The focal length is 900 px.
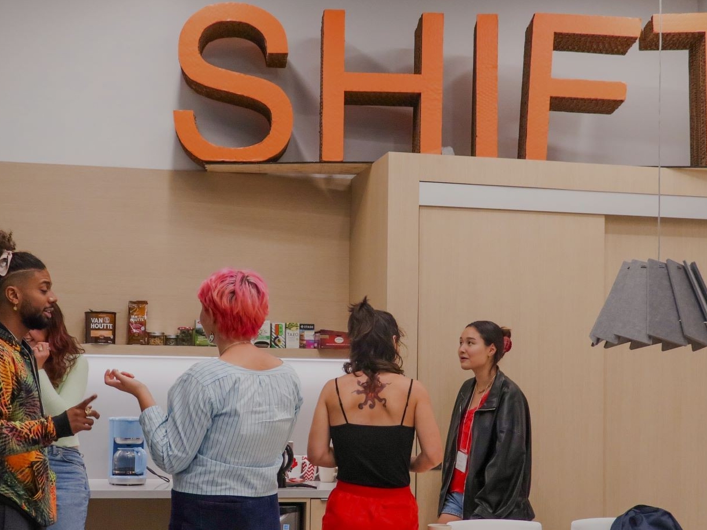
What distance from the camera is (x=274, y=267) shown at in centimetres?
498

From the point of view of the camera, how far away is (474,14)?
17.9 feet

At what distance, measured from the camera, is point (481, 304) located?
455 cm

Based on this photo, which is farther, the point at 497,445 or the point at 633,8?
the point at 633,8

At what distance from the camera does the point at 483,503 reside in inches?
154

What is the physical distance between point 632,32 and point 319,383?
2.61m

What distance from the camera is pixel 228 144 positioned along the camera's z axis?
16.5ft

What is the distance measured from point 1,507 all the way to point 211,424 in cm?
60

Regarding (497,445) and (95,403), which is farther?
(95,403)

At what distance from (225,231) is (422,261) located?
116 centimetres

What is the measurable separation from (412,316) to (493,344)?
1.45 ft

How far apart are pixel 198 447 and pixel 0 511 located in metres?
0.56

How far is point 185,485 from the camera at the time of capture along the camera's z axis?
96.0 inches

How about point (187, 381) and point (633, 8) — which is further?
point (633, 8)

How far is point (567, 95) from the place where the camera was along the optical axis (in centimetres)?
499

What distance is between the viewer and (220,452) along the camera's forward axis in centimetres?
243

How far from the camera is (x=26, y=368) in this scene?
248 cm

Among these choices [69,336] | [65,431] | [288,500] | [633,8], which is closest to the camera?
[65,431]

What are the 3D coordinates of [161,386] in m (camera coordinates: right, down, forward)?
(-1.05, 0.67, 4.86)

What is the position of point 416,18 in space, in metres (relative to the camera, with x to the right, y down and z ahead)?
(0.37, -1.47, 5.38)

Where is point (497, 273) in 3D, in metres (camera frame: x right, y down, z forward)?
(0.72, 0.05, 4.58)

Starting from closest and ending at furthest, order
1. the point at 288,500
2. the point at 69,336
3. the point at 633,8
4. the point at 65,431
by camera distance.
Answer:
the point at 65,431, the point at 69,336, the point at 288,500, the point at 633,8

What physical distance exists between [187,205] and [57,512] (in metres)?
2.19
